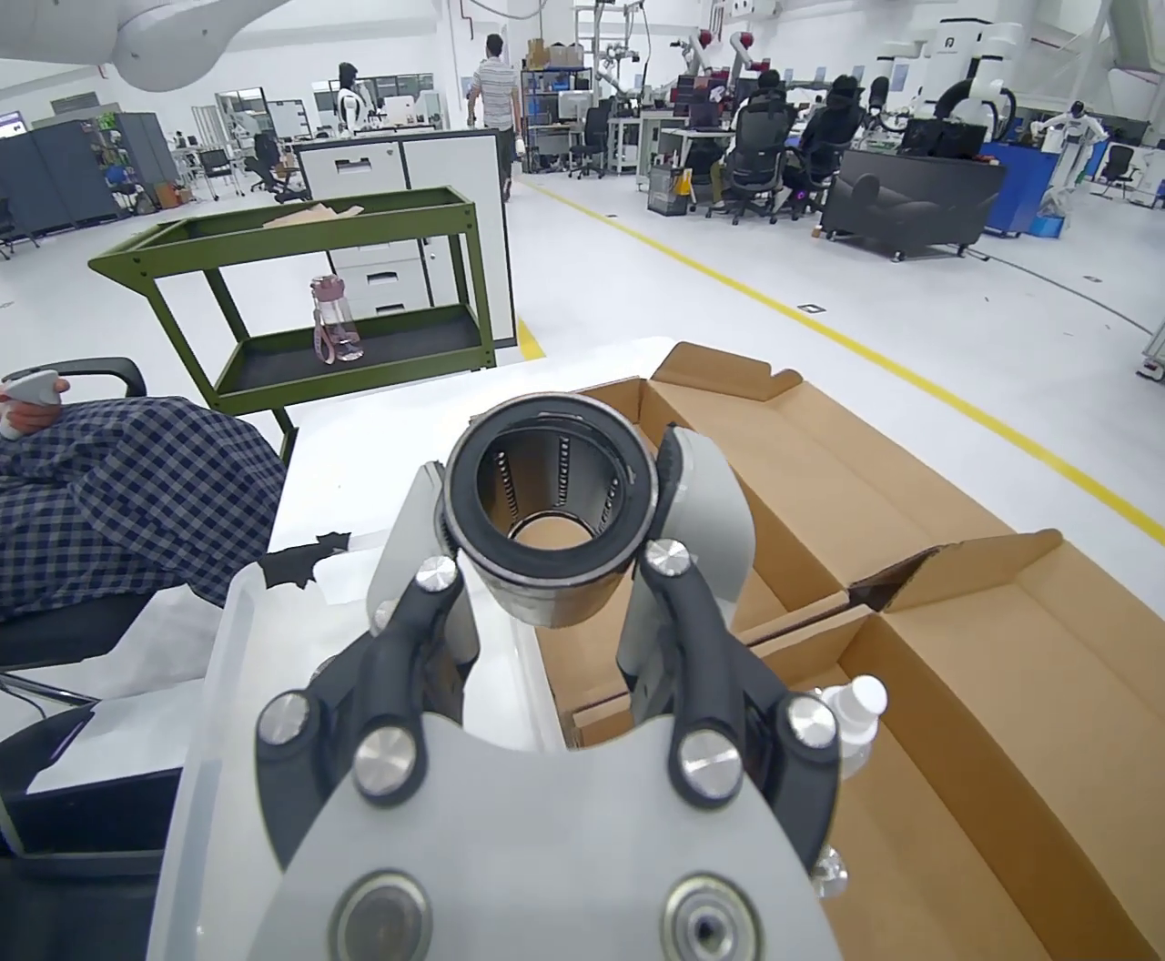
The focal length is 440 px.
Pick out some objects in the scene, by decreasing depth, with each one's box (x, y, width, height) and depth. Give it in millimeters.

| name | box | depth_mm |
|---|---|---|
| black office chair | [568, 99, 43, 79] | 5652 |
| brown cardboard box | [526, 38, 24, 32] | 5226 |
| black office chair | [199, 148, 46, 53] | 4997 |
| brown cardboard box | [154, 183, 27, 26] | 4811 |
| black office chair | [782, 141, 68, 80] | 3697 |
| black office chair | [725, 107, 64, 119] | 3670 |
| white cabinet | [402, 132, 113, 208] | 1667 |
| clear plastic bottle | [311, 275, 53, 89] | 1122 |
| green utility cart | [90, 187, 405, 273] | 1079 |

